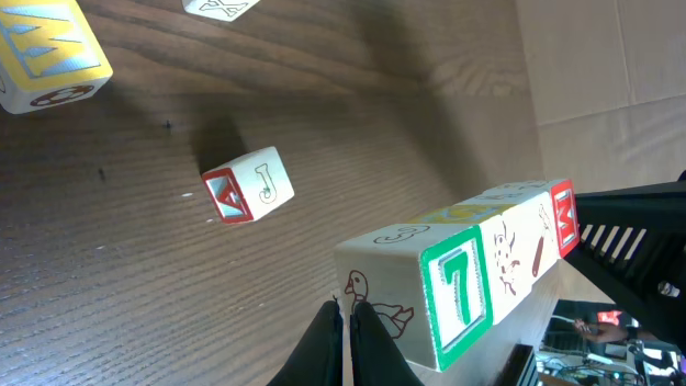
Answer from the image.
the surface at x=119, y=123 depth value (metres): 0.162
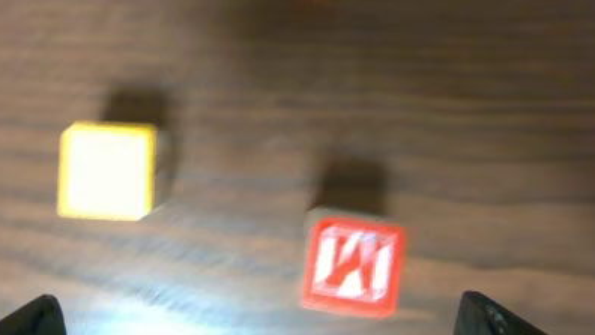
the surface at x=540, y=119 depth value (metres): 0.203
